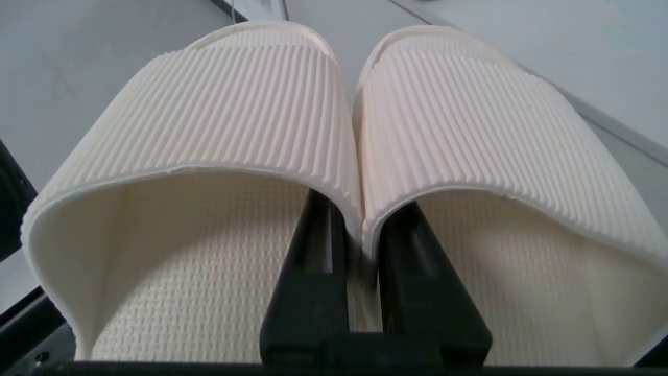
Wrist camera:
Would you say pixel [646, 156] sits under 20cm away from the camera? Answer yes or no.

No

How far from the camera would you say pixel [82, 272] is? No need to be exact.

12cm

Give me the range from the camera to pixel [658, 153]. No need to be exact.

23cm

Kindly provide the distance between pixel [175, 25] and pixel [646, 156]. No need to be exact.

169cm

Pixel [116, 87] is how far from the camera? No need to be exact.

138cm

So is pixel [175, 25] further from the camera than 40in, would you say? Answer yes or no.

Yes

